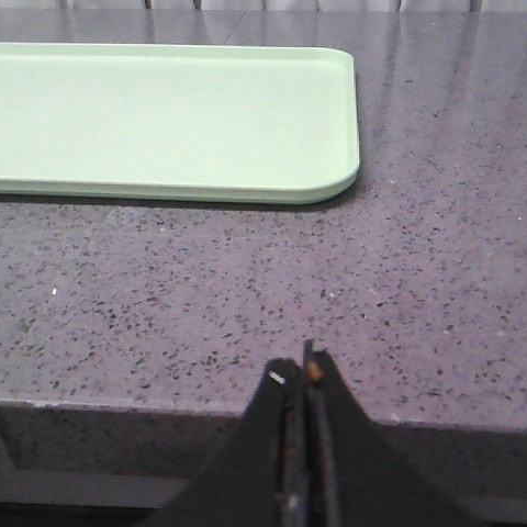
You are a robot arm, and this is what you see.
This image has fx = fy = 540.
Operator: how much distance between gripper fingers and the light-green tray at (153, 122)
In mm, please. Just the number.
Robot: 295
